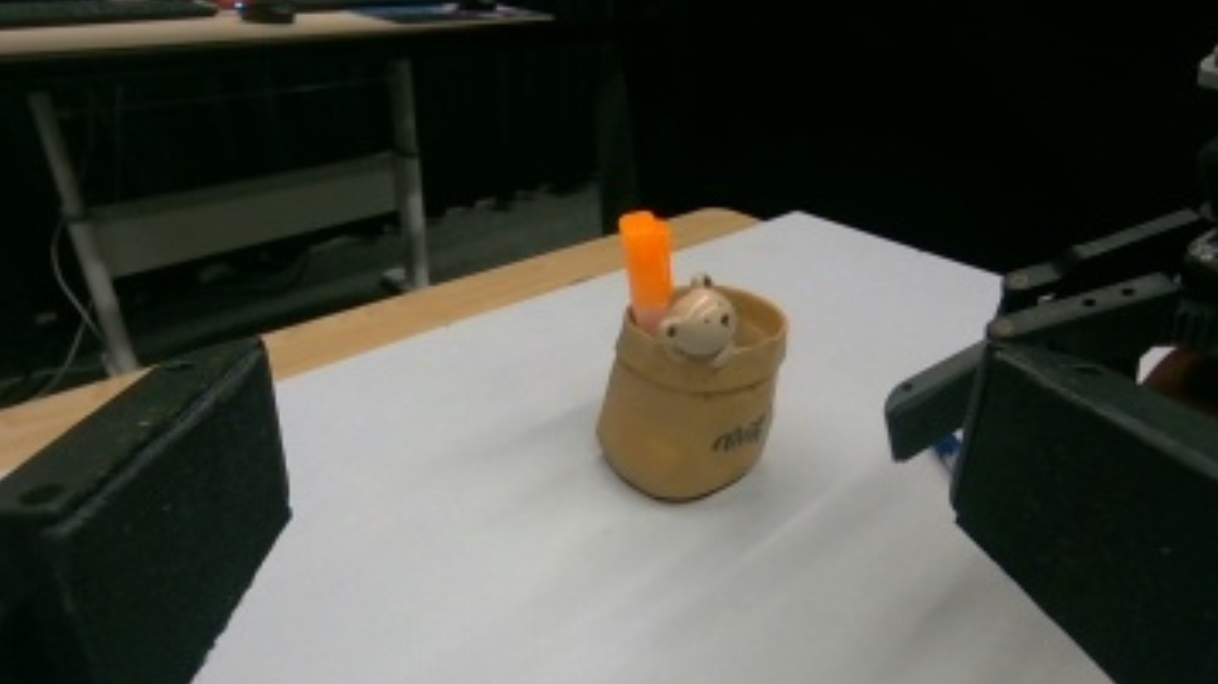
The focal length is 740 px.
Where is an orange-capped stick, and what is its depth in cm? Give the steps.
Position in the image: (641, 226)
Edges: (643, 211), (651, 330)
Size in pixels = √((651 − 643)² + (330 − 211)²) = 119 px
Physical size ≈ 5.1 cm
Distance from the camera = focal length × physical size / size in pixels = 740 × 5.1 / 119 = 31.7 cm
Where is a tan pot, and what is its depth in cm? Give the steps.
Position in the image: (682, 430)
Edges: (610, 371), (771, 412)
Size in pixels = √((771 − 610)² + (412 − 371)²) = 166 px
Physical size ≈ 7.7 cm
Distance from the camera = focal length × physical size / size in pixels = 740 × 7.7 / 166 = 34.3 cm
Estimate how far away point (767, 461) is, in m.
0.377
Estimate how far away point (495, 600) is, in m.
0.296
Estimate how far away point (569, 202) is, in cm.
274.5
